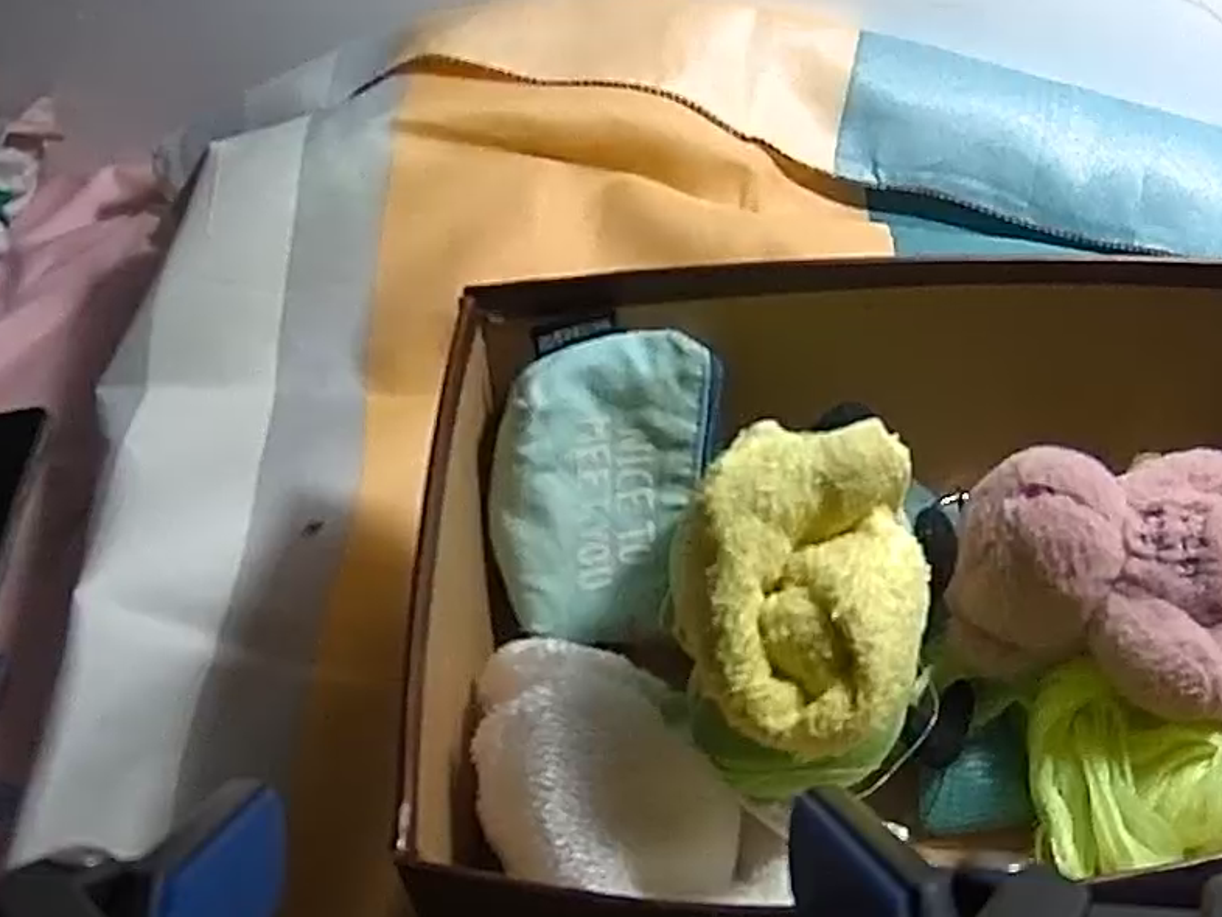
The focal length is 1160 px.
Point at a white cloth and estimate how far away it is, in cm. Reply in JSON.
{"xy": [610, 798], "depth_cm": 27.3}
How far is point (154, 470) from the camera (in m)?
0.42
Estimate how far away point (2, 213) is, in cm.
64.7
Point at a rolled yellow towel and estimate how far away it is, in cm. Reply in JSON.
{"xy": [812, 611], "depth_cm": 24.9}
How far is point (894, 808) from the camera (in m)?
0.34
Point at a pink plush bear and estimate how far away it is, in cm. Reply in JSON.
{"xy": [1216, 580], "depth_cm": 28.4}
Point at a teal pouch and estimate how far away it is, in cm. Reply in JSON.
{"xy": [594, 502], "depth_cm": 37.8}
